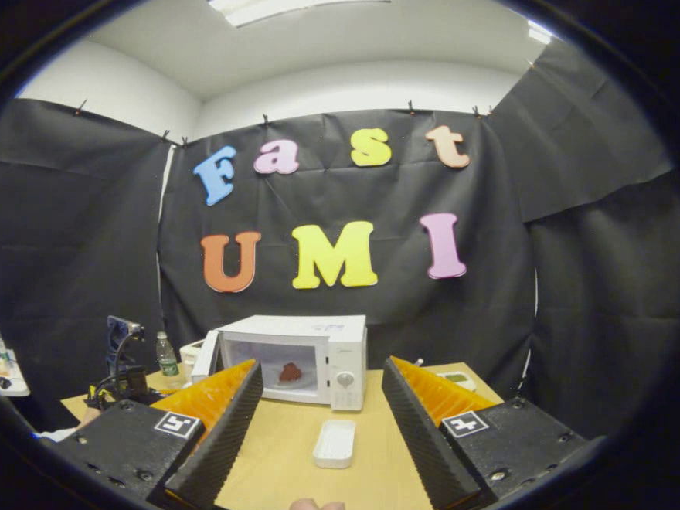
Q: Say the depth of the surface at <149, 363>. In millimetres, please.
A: 840
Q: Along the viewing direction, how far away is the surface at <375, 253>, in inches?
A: 41.1
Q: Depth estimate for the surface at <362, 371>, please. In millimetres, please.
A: 533
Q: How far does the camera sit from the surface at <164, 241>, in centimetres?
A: 113.9
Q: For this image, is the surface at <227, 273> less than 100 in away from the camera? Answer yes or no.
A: Yes.
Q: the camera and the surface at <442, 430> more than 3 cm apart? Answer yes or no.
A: Yes.
